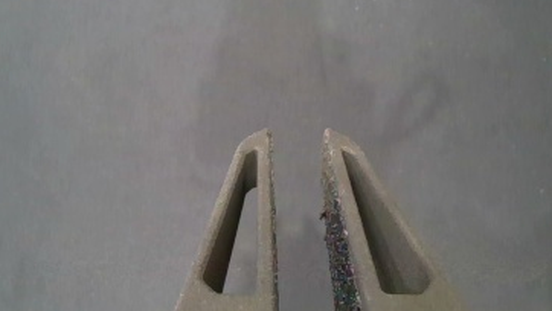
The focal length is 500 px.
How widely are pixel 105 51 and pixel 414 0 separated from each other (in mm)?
203

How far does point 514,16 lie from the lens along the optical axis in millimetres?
318

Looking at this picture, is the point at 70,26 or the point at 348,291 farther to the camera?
the point at 70,26

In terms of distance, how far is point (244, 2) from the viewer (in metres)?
0.32

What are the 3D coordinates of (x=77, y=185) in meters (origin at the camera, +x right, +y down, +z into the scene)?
(-0.129, 0.019, 0.313)

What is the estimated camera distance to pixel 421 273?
82 millimetres

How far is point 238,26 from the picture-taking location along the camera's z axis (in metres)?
0.32

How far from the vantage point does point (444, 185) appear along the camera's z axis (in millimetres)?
308

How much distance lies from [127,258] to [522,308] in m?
0.24

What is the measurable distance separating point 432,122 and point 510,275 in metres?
0.10

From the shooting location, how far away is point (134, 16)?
1.065ft

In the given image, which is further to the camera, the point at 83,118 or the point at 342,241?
the point at 83,118

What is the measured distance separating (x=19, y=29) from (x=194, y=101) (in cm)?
13.1

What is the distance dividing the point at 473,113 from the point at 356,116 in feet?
0.24

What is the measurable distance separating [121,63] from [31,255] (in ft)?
0.45

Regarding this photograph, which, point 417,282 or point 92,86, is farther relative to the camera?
point 92,86

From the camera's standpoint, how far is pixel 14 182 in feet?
1.03

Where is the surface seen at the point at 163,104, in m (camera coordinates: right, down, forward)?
(-0.073, -0.033, 0.318)

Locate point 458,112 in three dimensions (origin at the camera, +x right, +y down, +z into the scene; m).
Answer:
(0.113, -0.027, 0.312)

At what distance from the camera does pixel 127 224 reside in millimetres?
310

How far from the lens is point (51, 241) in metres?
0.31
